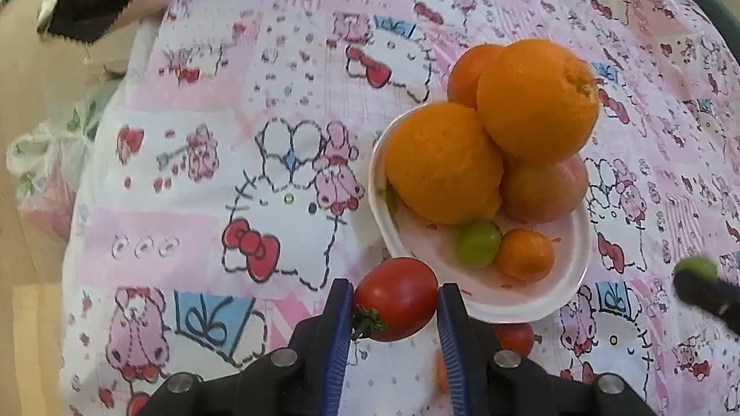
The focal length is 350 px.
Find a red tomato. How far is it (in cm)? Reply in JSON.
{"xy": [394, 300], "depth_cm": 11.6}
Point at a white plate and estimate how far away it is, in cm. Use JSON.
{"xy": [562, 300], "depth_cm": 23.4}
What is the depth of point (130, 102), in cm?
23.8
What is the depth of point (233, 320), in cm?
18.9
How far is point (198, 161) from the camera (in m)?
0.233
